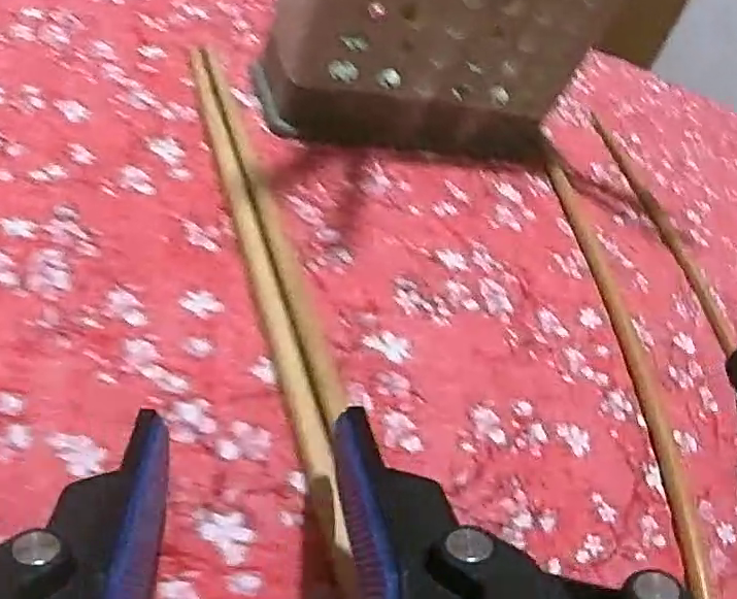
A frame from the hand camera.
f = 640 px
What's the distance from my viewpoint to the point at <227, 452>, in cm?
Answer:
14.8 cm
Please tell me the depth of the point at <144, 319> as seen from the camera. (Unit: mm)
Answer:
162 mm
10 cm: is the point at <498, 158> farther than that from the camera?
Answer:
yes
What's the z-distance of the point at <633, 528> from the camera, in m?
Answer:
0.179 m
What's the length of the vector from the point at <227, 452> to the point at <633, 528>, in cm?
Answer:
12.8 cm
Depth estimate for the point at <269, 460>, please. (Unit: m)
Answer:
0.151 m
